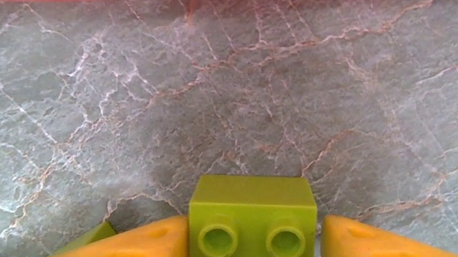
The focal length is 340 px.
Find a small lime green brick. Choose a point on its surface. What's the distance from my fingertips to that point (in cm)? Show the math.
Where the fingertips would meet: pixel (259, 232), depth ≈ 9.3 cm
Small lime green brick: pixel (253, 220), depth ≈ 8.0 cm
Ahead = object depth − fingertip depth = 8.0 − 9.3 = -1.3 cm
Right of the fingertips ≈ -0.2 cm
Down from the fingertips ≈ -0.8 cm
Total distance = √(ahead² + right² + down²) = √((-1.3)² + (-0.2)² + (-0.8)²) = 1.5 cm
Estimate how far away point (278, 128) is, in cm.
9.7
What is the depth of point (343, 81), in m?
0.095
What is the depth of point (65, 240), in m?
0.104
